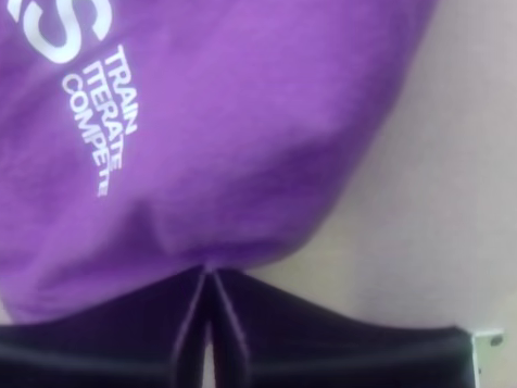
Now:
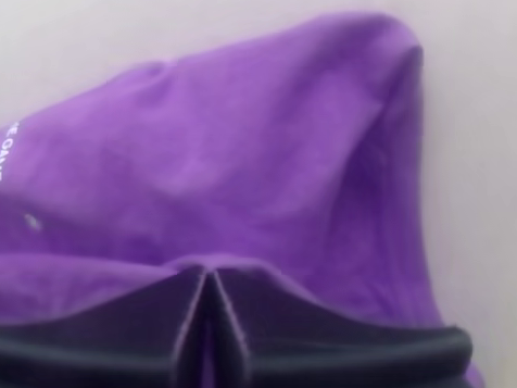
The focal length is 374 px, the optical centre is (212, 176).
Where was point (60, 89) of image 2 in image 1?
out of view
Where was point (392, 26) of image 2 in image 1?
out of view
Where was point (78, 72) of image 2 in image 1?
out of view
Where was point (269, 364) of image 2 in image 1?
on the gripper
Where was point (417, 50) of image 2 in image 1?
out of view
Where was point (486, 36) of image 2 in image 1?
out of view
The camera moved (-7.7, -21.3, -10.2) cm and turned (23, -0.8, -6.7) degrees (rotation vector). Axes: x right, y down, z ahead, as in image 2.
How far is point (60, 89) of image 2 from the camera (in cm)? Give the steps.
Same point in image 1: out of view, so can't triangulate
Depth ≈ 19.6 cm
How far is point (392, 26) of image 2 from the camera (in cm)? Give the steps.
Same point in image 1: out of view, so can't triangulate
Depth ≈ 13.4 cm
